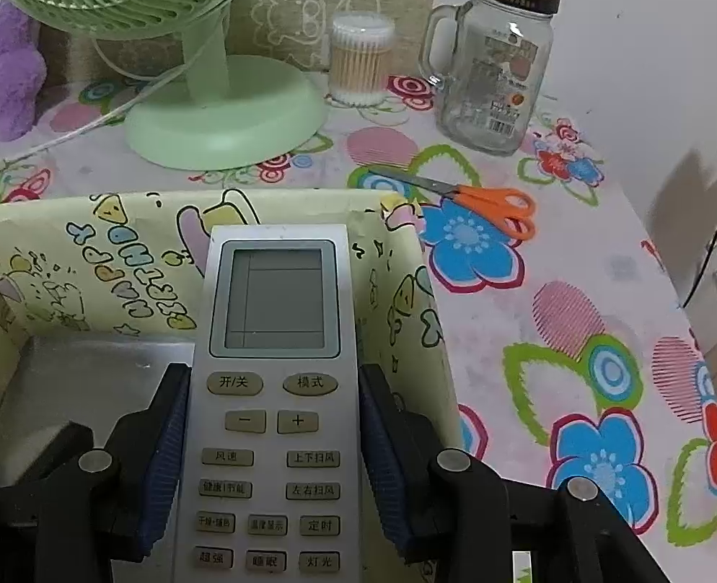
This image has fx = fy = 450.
> Tell me how far it is between the spot at (446, 408) and the spot at (135, 215). Measure in cm. A rough figure will do. Just the number.
12
> the camera and the spot at (35, 154) less than 10 centimeters apart? Write 1 for yes and 0 for no.
0
> Which is farther away in this picture, the spot at (551, 389) or the spot at (135, 215)?
spot at (551, 389)
> distance from camera to the spot at (293, 581) in cm? A rough figure will do. Just the number.
8
> How far is the spot at (39, 338) from where the picture was taken in cm? A rough figure will do. Just the number.
19
> Give me the depth of the spot at (467, 421). Measure in cm. A rough figure will do. Just the number.
21
